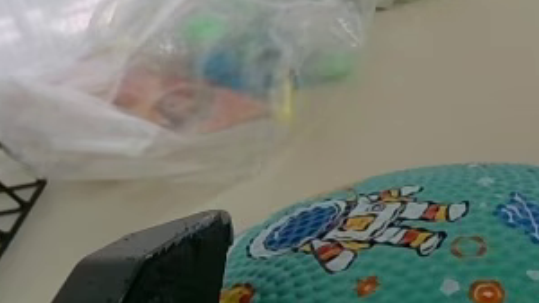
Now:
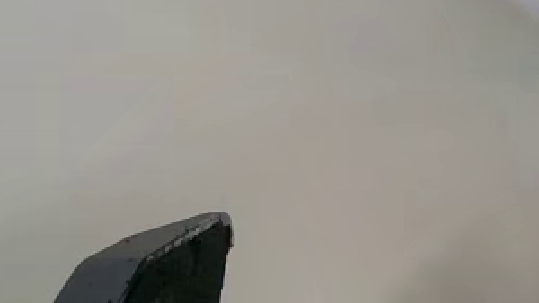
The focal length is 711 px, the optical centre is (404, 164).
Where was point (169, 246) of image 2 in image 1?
on the gripper
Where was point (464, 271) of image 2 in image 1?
out of view
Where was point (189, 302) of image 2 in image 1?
on the gripper
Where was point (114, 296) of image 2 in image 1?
on the gripper
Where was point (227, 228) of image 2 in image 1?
on the gripper
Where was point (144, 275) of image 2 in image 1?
on the gripper
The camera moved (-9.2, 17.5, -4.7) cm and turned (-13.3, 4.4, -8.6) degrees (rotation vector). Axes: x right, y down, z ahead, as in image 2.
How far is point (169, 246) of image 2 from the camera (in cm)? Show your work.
Match in image 1: it moves with the camera, so can't triangulate
Depth ≈ 8.0 cm
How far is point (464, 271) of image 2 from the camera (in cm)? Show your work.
Match in image 1: out of view, so can't triangulate
Depth ≈ 18.5 cm
